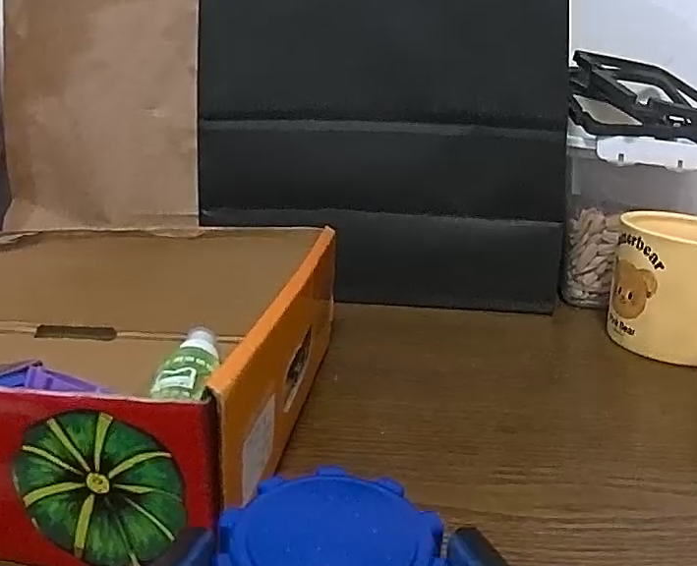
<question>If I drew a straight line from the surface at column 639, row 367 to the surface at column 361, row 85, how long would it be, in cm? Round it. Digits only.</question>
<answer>26</answer>
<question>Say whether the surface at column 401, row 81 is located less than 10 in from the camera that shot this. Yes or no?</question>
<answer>No.</answer>
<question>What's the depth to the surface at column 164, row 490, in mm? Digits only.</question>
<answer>205</answer>
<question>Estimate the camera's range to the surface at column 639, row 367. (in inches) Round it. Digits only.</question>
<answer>16</answer>
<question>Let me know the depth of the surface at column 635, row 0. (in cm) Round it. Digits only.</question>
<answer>55</answer>
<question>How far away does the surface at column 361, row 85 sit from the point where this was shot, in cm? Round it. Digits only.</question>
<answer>49</answer>
